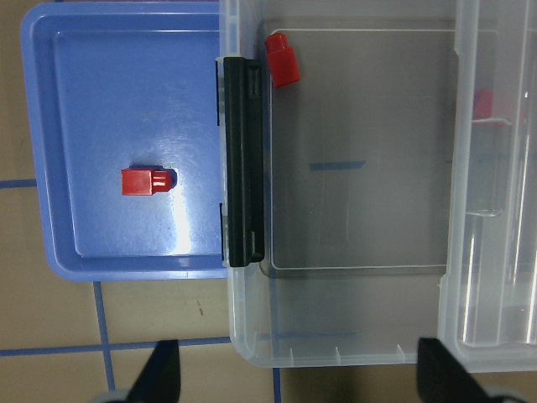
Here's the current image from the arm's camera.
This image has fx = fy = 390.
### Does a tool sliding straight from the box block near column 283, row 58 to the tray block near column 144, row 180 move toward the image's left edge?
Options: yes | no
yes

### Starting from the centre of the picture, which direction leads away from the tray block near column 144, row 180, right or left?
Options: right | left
right

